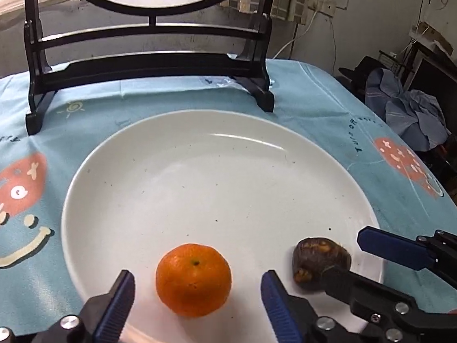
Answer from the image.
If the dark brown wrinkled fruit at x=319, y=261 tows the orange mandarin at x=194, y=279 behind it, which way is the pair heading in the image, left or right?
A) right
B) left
A)
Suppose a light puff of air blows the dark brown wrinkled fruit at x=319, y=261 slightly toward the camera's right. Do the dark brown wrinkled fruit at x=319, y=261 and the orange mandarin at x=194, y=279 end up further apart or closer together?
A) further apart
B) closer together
A)
